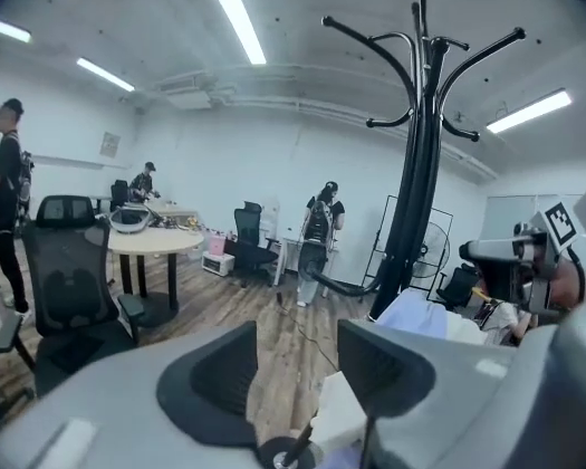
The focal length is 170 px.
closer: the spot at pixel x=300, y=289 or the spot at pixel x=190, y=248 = the spot at pixel x=190, y=248
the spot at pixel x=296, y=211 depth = 2.76 meters
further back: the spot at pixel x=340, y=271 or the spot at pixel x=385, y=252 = the spot at pixel x=340, y=271
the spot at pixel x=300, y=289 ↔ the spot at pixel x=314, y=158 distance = 2.07 meters
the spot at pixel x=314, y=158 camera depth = 2.65 meters
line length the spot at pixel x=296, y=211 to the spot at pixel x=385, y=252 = 2.55 meters
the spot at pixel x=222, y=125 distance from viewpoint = 2.74 meters
